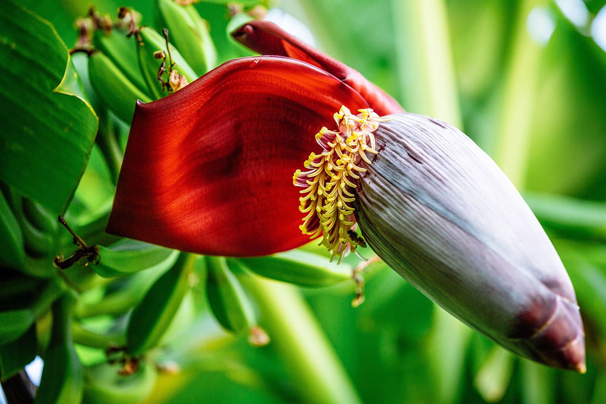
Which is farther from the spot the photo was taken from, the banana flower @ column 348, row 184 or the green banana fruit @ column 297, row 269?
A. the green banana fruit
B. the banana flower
A.
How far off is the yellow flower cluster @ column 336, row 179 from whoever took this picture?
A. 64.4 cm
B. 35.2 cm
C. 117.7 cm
B.
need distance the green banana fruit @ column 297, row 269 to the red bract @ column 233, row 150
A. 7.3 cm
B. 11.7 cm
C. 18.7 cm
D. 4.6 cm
B.
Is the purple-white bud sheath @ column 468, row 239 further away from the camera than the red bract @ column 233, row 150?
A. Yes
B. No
B.
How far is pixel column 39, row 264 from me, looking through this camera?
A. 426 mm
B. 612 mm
A.
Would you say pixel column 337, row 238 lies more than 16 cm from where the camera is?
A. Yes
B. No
A.
